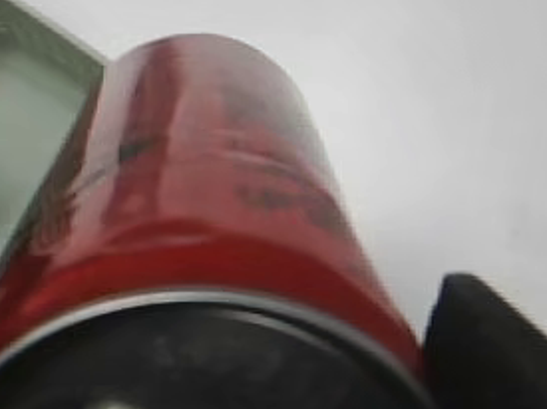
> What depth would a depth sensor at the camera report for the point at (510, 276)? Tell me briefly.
The camera is separated from the point at (510, 276) by 420 millimetres.
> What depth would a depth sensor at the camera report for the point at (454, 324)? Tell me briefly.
The camera is separated from the point at (454, 324) by 111 millimetres.
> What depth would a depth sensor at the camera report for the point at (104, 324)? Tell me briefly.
The camera is separated from the point at (104, 324) by 89 millimetres.
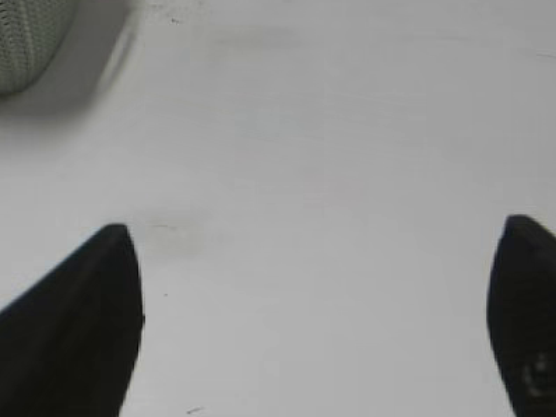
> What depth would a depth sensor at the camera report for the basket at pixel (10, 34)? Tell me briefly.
The camera is separated from the basket at pixel (10, 34) by 354 millimetres.
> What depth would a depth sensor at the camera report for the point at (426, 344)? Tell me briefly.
The camera is separated from the point at (426, 344) by 327 millimetres.
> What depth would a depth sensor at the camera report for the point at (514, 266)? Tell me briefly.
The camera is separated from the point at (514, 266) by 110 millimetres.
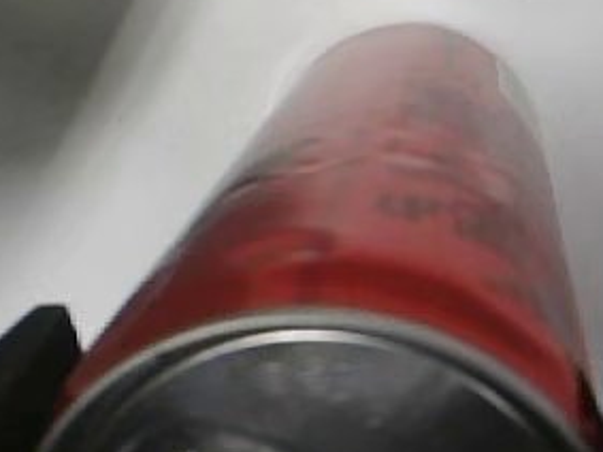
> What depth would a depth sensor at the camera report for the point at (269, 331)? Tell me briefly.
The camera is separated from the point at (269, 331) by 87 millimetres.
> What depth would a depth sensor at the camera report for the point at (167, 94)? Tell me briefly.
The camera is separated from the point at (167, 94) by 225 millimetres.
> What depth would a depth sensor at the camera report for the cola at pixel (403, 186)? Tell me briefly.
The camera is separated from the cola at pixel (403, 186) by 117 millimetres.
